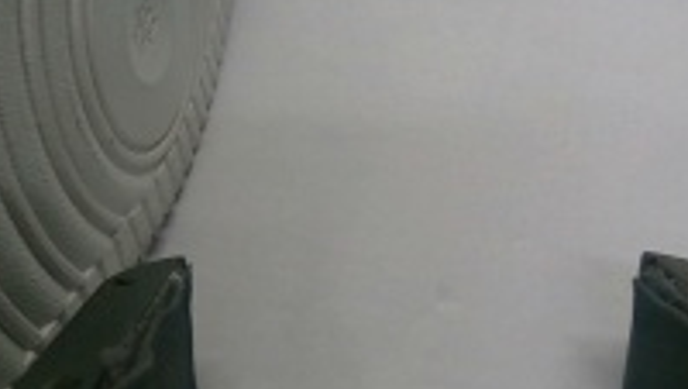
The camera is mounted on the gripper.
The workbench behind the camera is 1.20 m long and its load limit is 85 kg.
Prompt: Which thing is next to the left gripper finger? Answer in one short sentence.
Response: A grey object with curved ridges is next to the left gripper finger.

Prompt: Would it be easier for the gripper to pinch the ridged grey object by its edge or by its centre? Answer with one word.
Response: Edge

Prompt: depth from camera for the surface at (376, 53)
I need it in inches. Leave out the unit.
Response: 5.9

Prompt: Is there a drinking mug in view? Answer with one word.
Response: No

Prompt: Tell me the distance from the viewpoint to the spot at pixel (579, 60). I need it in inches. Leave out the unit.
Response: 5.7

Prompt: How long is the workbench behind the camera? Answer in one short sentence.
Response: The workbench is 1.20 m long.

